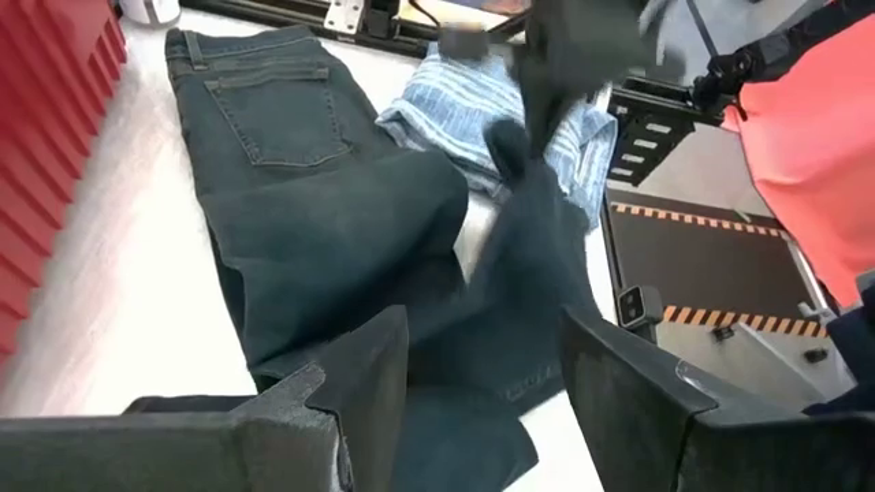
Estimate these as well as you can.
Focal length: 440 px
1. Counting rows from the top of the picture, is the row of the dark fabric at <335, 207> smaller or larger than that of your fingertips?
smaller
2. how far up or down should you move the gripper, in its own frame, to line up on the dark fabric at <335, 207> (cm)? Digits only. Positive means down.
5.7
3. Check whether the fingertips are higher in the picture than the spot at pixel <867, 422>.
yes
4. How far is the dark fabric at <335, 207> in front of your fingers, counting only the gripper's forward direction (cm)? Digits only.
34.4
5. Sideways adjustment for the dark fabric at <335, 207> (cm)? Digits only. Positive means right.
-12.0
